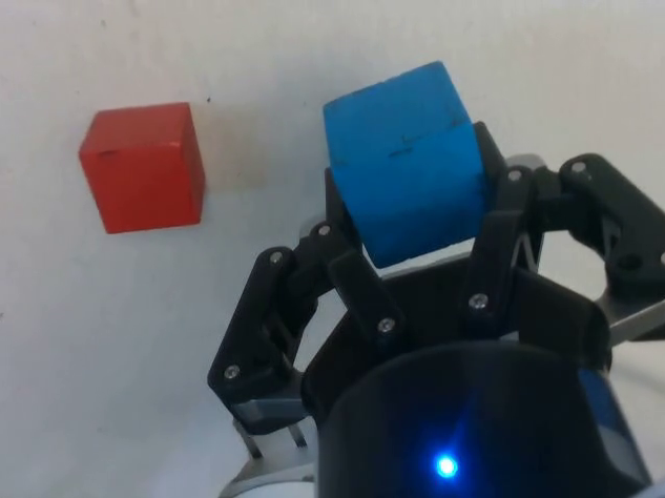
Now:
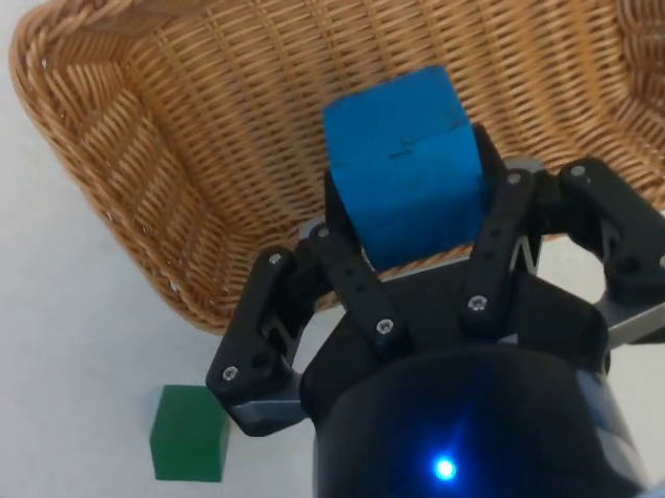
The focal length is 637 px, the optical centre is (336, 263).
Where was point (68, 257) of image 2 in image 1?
out of view
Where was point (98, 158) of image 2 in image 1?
out of view
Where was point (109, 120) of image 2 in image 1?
out of view
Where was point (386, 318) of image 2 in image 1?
moved
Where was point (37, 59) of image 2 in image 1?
out of view
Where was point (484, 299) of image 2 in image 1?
moved
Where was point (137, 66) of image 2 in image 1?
out of view
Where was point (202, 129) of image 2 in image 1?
out of view
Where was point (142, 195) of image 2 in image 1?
out of view
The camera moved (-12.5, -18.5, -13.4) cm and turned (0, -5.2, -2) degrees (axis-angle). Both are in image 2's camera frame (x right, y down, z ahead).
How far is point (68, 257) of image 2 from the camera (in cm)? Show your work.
Match in image 1: out of view, so can't triangulate
Estimated depth ~ 41.3 cm
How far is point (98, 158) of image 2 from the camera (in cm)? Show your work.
Match in image 1: out of view, so can't triangulate
Estimated depth ~ 31.0 cm
